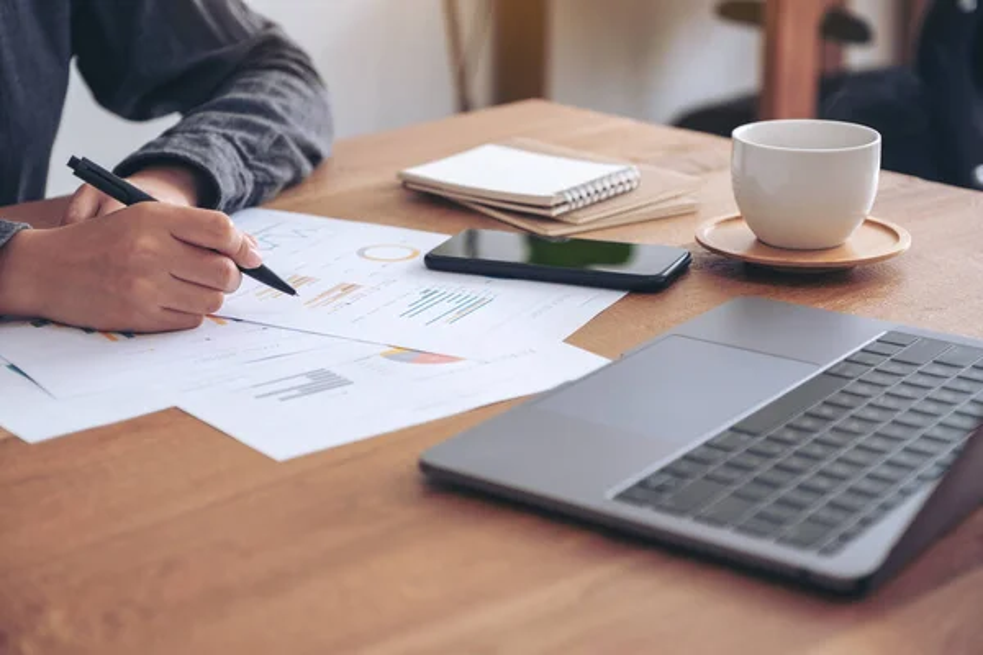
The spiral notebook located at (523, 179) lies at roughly 127.9 centimetres from the camera.
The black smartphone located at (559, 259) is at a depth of 113.8 centimetres.
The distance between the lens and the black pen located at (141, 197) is 114.0 centimetres.
